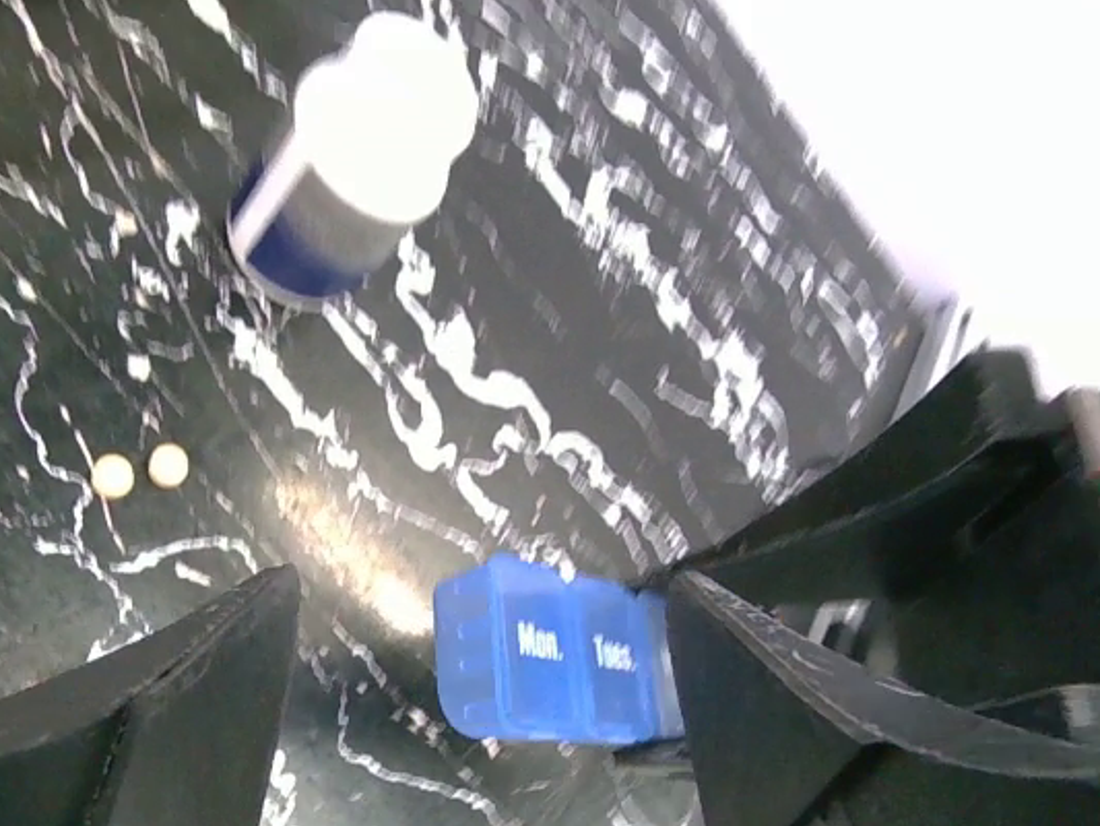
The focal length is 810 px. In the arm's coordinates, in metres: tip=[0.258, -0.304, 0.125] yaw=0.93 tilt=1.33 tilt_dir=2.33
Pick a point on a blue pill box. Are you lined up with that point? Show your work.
Blue pill box: at (543, 655)
Going straight down, the gripper lands at: (258, 678)
Offset right in the picture ≈ 0.033 m
Offset up in the picture ≈ -0.004 m
Picture right, in the arm's axes = (cos(yaw), sin(yaw)) = (cos(0.93), sin(0.93)) = (0.598, 0.802)
Picture up, in the arm's axes = (-sin(yaw), cos(yaw)) = (-0.802, 0.598)
Move = offset right · picture right + offset up · picture up = 0.033 · (0.598, 0.802) + (-0.004) · (-0.802, 0.598) = (0.023, 0.024) m
New position = tip + move = (0.258, -0.304) + (0.023, 0.024) = (0.281, -0.280) m
Distance to move = √(0.023² + 0.024²) = 0.033 m
Lined up (within 0.02 m)? 0.033 ≥ 0.02, so no
